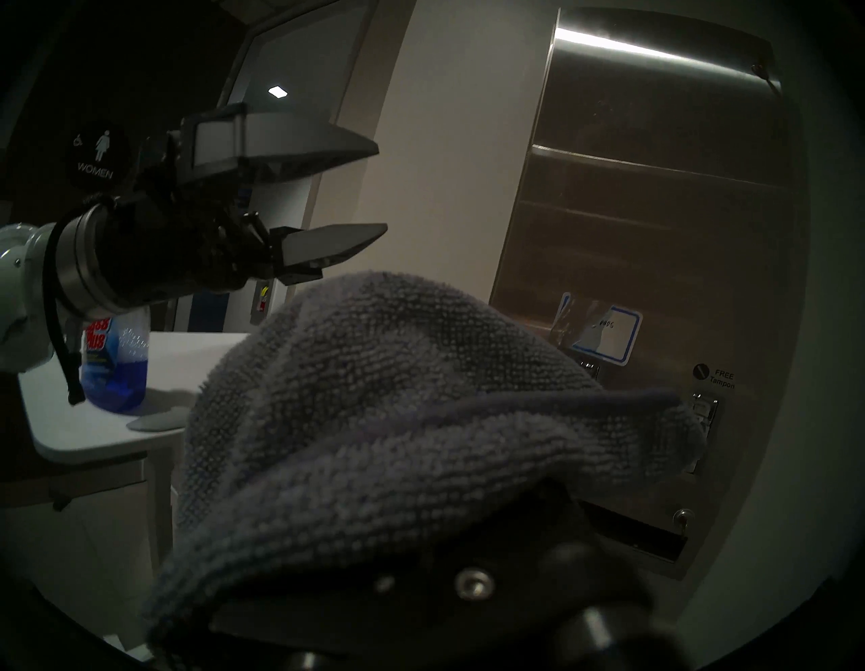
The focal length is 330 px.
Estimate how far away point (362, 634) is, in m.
0.042
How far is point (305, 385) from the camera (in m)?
0.065
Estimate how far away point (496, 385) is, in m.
0.076
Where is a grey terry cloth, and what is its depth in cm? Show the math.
Location: (386, 411)
Edge pixels: (339, 277), (427, 543)
Size in pixels = sqrt((427 - 339)^2 + (543 - 277)^2) = 280 px
True size: about 5.9 cm
Depth = focal length * true size / size in pixels = 330 * 5.9 / 280 = 7.0 cm
